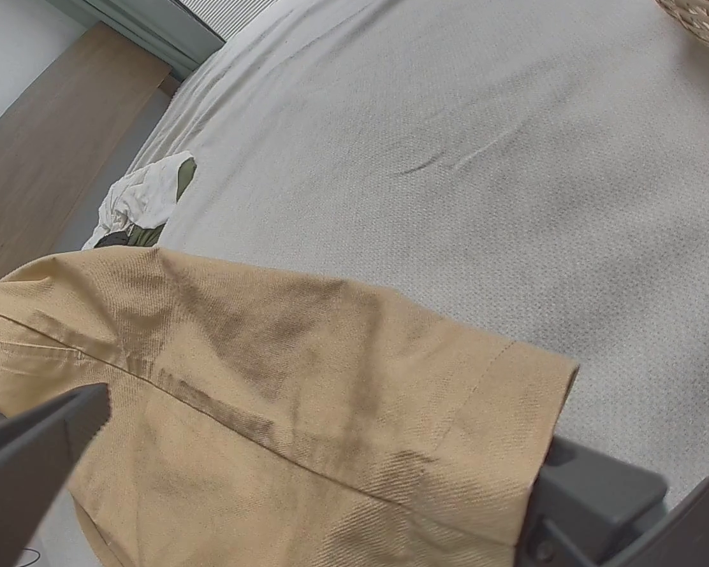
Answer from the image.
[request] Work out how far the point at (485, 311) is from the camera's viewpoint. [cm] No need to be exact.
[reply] around 14 centimeters
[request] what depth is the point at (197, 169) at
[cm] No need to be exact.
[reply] around 45 centimeters
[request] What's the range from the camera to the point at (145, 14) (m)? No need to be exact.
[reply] around 0.80 meters
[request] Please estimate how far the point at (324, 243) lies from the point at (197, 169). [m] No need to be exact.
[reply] around 0.35 meters
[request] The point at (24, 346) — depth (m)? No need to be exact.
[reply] around 0.16 meters
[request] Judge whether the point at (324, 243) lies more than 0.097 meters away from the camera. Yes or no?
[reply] yes
